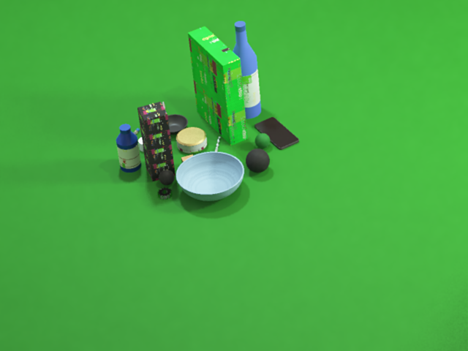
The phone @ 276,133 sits 4.58 meters from the camera.
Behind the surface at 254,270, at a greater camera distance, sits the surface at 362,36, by 0.80 meters.
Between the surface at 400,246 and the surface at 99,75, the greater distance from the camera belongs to the surface at 99,75.
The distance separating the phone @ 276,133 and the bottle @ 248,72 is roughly 0.19 meters.
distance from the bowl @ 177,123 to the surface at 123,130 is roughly 0.27 meters
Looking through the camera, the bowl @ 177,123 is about 4.66 meters away.
